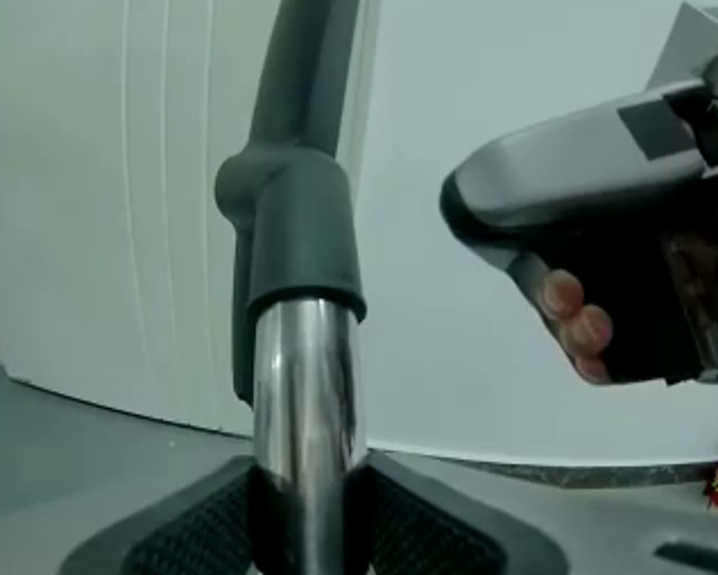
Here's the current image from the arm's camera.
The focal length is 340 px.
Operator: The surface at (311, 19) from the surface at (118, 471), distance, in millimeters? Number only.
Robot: 846
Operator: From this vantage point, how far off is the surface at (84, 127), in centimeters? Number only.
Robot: 46.7
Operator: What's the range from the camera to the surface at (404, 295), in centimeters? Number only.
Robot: 59.5
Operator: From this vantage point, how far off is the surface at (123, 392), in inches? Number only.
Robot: 27.2
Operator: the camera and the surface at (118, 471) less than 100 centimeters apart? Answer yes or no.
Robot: yes
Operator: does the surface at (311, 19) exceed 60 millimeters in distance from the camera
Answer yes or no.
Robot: yes
